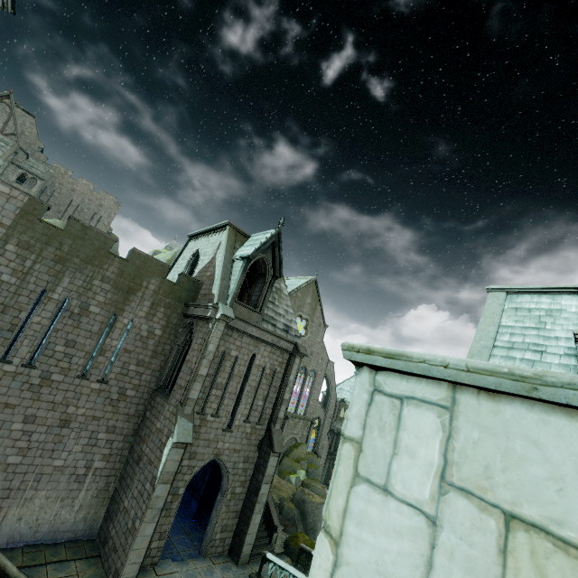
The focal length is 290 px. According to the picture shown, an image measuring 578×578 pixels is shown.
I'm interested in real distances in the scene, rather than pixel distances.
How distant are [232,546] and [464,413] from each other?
21.8m

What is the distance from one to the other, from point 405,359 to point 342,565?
2.65 ft

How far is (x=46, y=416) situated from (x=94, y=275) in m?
7.08

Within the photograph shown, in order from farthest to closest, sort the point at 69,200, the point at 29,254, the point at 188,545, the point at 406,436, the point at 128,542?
the point at 69,200 > the point at 188,545 > the point at 29,254 > the point at 128,542 > the point at 406,436

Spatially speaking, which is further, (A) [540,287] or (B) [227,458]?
(B) [227,458]

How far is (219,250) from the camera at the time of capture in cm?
1923

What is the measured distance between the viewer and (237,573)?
15570 mm

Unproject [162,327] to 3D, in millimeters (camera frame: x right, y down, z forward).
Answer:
(-7766, 2349, 17688)

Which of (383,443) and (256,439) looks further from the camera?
(256,439)

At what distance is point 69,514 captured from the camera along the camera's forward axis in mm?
14008

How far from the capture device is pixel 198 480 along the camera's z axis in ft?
69.7

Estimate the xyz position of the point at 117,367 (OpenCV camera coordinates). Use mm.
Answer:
(-9512, 4342, 16062)

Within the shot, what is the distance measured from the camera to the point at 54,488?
13719mm

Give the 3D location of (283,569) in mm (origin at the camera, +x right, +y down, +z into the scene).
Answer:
(-297, 14206, 14641)

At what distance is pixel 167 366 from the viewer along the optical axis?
57.3 ft

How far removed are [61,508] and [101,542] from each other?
255cm

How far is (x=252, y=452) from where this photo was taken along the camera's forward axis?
1806 centimetres

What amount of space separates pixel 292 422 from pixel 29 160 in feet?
169

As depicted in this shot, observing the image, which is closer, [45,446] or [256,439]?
[45,446]

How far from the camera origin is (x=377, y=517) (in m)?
1.07

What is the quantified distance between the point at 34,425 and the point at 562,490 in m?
18.8

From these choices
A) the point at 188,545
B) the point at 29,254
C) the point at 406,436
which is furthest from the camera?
the point at 188,545

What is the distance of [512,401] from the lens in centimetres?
95
